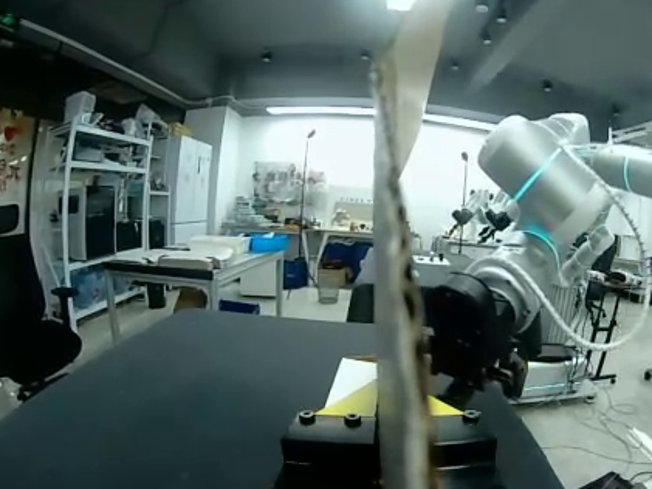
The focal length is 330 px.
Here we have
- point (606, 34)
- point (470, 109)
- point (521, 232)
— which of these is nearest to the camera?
point (521, 232)

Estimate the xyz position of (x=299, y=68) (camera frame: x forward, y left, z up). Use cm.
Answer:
(435.2, 49.2, 260.2)

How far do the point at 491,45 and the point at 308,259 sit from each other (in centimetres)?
360.2

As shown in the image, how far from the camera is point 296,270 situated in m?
4.174

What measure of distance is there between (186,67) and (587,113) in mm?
5939

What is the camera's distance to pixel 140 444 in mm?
283

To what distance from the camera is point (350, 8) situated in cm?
300.6

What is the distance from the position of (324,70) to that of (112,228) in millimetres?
3479

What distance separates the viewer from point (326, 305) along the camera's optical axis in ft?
11.332

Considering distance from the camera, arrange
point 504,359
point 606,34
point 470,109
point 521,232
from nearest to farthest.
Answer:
1. point 504,359
2. point 521,232
3. point 606,34
4. point 470,109

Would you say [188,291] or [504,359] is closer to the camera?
[504,359]

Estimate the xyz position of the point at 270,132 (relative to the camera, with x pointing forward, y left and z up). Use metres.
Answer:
(4.942, 0.932, 1.775)

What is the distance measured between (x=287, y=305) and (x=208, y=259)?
213.5 centimetres

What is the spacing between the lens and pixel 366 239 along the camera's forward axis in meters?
4.279

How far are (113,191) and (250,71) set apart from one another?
2933 mm

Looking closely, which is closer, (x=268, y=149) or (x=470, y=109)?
(x=470, y=109)

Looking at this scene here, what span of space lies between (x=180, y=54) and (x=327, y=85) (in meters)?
2.135

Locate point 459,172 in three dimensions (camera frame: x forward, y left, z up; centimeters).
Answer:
(448.7, -193.9, 110.6)

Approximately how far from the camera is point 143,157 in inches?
120.46

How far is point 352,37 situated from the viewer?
364.8 centimetres

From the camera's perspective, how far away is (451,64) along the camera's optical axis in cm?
390.1

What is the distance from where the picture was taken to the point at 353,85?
426.3 cm
